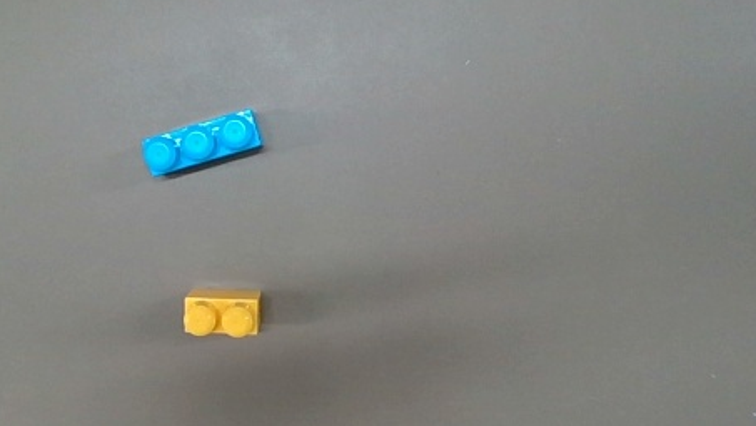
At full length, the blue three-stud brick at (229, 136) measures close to 4 inches.
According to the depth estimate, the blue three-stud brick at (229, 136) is 21 inches from the camera.
